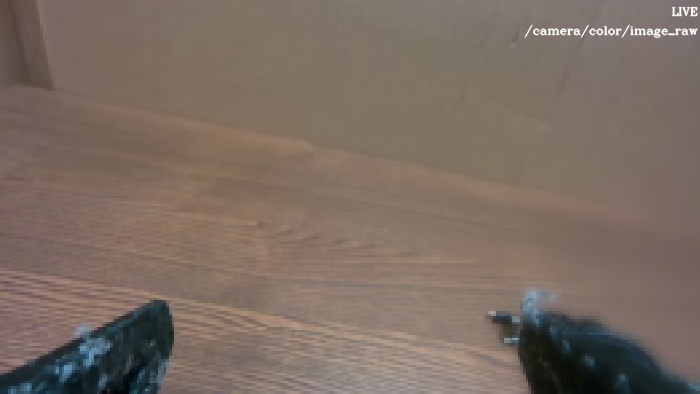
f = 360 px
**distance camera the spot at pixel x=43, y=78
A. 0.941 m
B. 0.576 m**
B

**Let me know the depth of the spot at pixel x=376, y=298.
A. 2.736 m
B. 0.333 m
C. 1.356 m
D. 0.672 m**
B

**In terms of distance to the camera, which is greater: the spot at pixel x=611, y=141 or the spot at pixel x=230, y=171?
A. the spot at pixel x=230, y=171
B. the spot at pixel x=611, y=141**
B

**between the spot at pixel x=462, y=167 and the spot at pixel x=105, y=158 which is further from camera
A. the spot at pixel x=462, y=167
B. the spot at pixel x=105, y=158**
A

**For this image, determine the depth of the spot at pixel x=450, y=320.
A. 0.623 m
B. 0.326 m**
B

